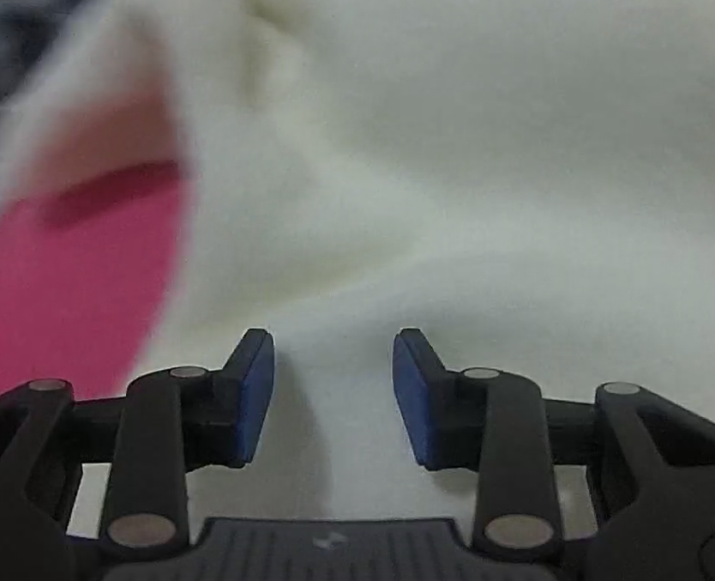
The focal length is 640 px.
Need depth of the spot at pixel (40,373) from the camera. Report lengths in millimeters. Approximately 221 mm.
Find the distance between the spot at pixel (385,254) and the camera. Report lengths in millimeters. Approximately 171 mm.
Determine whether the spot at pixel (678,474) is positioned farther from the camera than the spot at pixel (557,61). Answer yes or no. No.
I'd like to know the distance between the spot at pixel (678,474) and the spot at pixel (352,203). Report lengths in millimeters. Approximately 125 mm.
